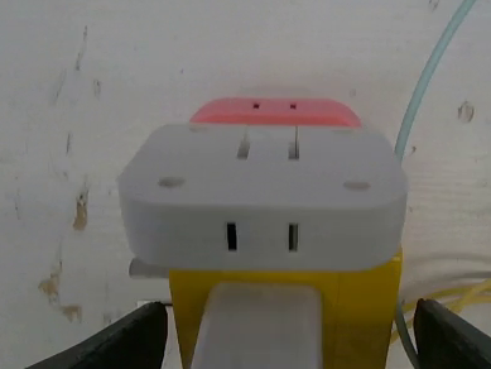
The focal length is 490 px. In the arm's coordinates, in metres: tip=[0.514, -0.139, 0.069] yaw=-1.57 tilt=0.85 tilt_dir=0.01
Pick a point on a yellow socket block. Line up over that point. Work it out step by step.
Yellow socket block: at (359, 298)
Where the gripper would land: (291, 307)
Gap right in the image ≈ 0.018 m
Gap up in the image ≈ 0.006 m
Image right, in the arm's axes = (cos(yaw), sin(yaw)) = (cos(-1.57), sin(-1.57)) = (0.001, -1.000)
Image up, in the arm's axes = (-sin(yaw), cos(yaw)) = (1.000, 0.001)
Move = gap right × image right + gap up × image up = 0.018 × (0.001, -1.000) + 0.006 × (1.000, 0.001) = (0.006, -0.018) m
Target = tip + move = (0.514, -0.139) + (0.006, -0.018) = (0.520, -0.157) m
Distance to move = √(0.006² + (-0.018)²) = 0.019 m
Lined up before the move (within 0.02 m)? 0.019 < 0.02, so yes
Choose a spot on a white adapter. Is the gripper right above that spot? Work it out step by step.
White adapter: at (232, 197)
Where the gripper would land: (291, 307)
Gap right in the image ≈ -0.010 m
Gap up in the image ≈ 0.030 m
Image right, in the arm's axes = (cos(yaw), sin(yaw)) = (cos(-1.57), sin(-1.57)) = (0.001, -1.000)
Image up, in the arm's axes = (-sin(yaw), cos(yaw)) = (1.000, 0.001)
Move = gap right × image right + gap up × image up = -0.010 × (0.001, -1.000) + 0.030 × (1.000, 0.001) = (0.030, 0.010) m
Target = tip + move = (0.514, -0.139) + (0.030, 0.010) = (0.544, -0.129) m
Distance to move = √(0.030² + 0.010²) = 0.032 m
Lined up (within 0.02 m)? 0.032 ≥ 0.02, so no
